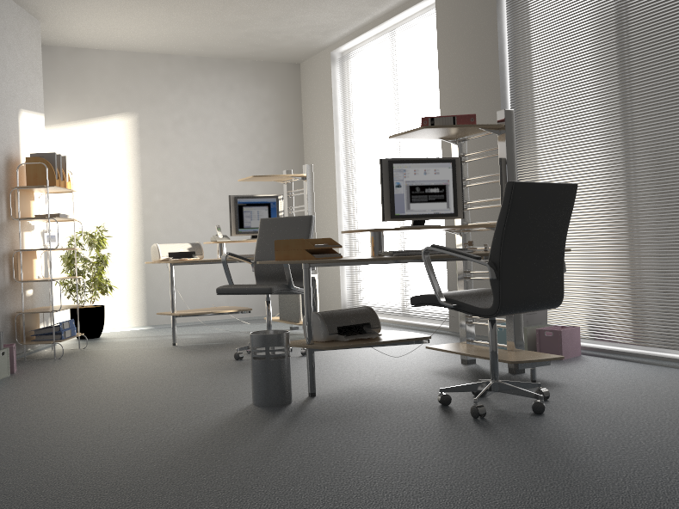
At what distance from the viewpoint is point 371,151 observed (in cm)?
776

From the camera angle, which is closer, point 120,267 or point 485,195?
point 485,195

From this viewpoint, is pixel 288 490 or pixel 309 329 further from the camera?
pixel 309 329

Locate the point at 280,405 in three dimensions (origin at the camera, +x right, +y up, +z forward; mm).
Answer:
(-298, -766, 3873)

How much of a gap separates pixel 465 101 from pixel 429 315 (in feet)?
6.63

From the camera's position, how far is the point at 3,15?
6142 millimetres

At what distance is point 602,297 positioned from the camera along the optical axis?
5132mm

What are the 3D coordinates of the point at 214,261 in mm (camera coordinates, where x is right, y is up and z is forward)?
(-1083, -64, 6591)

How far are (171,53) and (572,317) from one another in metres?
5.25

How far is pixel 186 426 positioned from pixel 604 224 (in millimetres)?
3094

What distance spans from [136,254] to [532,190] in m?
5.66

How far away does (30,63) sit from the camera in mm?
6683

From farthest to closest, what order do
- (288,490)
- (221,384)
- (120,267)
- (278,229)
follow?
(120,267) > (278,229) > (221,384) > (288,490)

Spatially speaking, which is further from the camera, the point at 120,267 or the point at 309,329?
the point at 120,267

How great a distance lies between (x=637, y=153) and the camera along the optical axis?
15.8 feet

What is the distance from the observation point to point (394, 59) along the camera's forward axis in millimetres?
7328

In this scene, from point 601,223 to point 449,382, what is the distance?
1632 millimetres

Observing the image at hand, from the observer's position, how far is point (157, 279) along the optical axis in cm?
823

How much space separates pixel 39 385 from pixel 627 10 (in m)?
4.40

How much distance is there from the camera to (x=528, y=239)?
3446 millimetres

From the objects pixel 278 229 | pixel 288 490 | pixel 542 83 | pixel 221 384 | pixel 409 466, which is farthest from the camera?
pixel 278 229

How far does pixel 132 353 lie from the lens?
6132mm

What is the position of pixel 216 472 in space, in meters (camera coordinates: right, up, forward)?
(-0.44, -0.79, 2.75)
